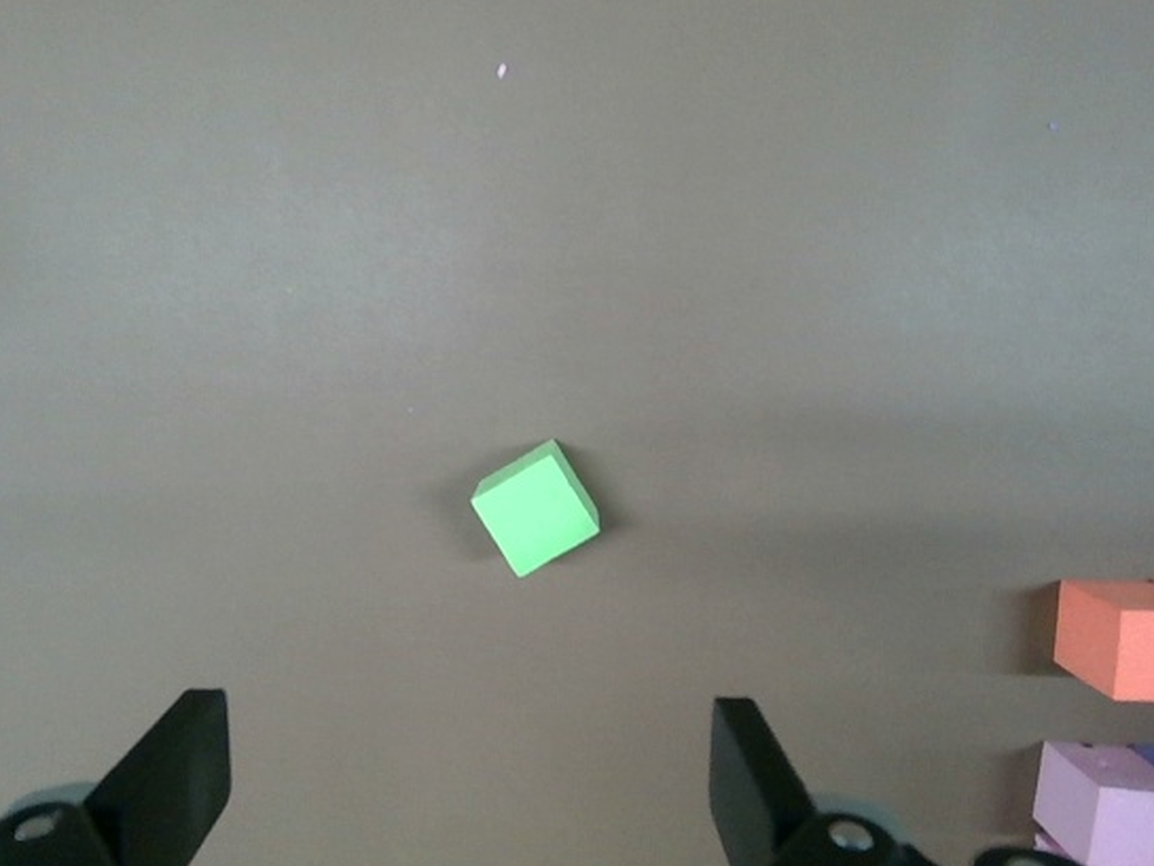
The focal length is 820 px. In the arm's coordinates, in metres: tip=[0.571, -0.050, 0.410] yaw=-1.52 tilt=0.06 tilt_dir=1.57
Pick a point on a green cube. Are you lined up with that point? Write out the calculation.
Green cube: pixel (538, 513)
Going straight down, the gripper lands at: (544, 478)
Gap right in the image ~ -0.004 m
Gap up in the image ~ -0.023 m
Image right, in the arm's axes = (cos(yaw), sin(yaw)) = (cos(-1.52), sin(-1.52)) = (0.051, -0.999)
Image up, in the arm's axes = (-sin(yaw), cos(yaw)) = (0.999, 0.051)
Move = gap right * image right + gap up * image up = -0.004 * (0.051, -0.999) + (-0.023) * (0.999, 0.051) = (-0.023, 0.003) m
Goal = tip + move = (0.571, -0.050) + (-0.023, 0.003) = (0.548, -0.047) m
Length of the move = sqrt((-0.023)**2 + 0.003**2) = 0.023 m
Lined up (within 0.02 m)? 0.023 >= 0.02, so no
